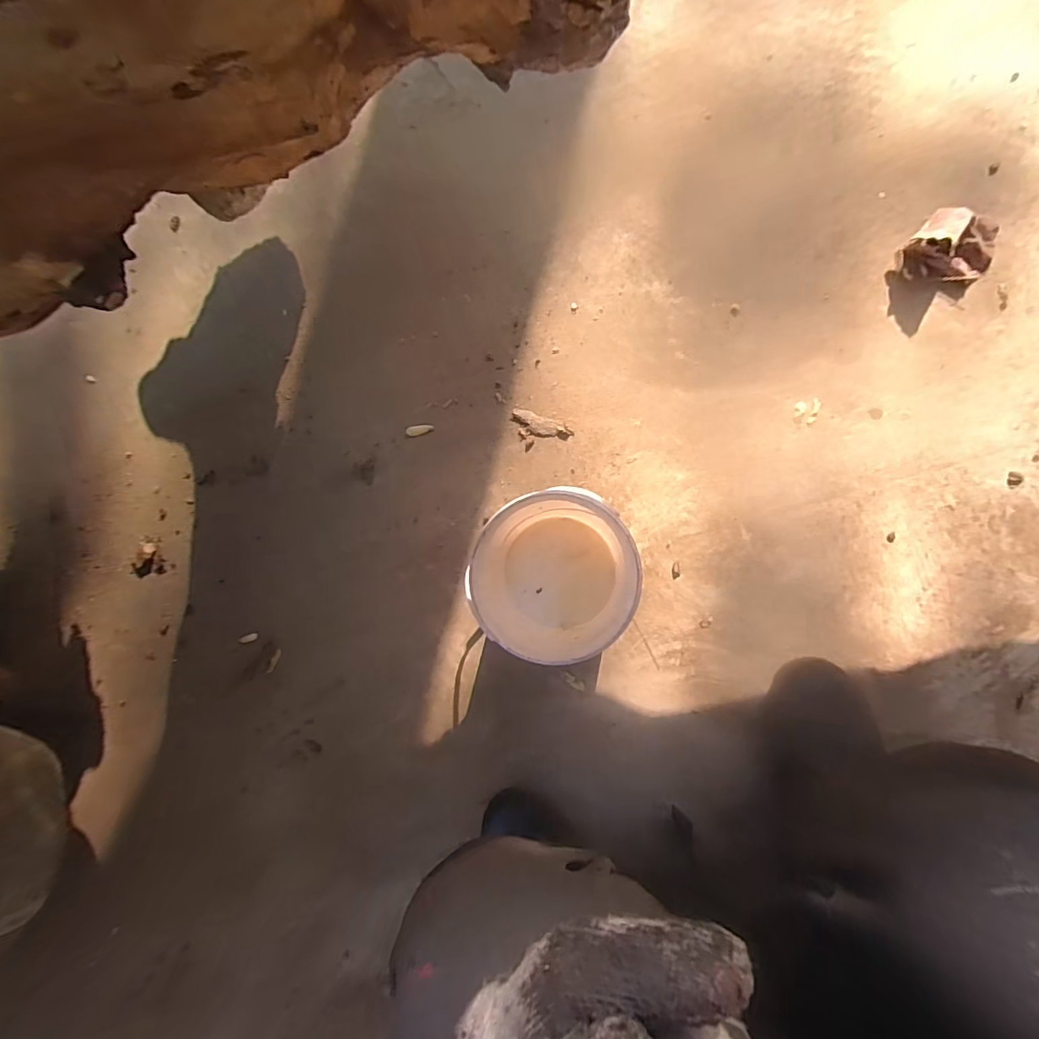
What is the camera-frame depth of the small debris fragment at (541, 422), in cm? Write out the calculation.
Edges: (511, 414), (572, 436)
Physical size across the view ~ 8.1 cm
Size in the image = sqrt((572 - 511)**2 + (436 - 414)**2) = 65 px
Focal length ~ 500 px
Depth = focal length * physical size / size in the image = 500 * 8.1 / 65 = 62.3 cm
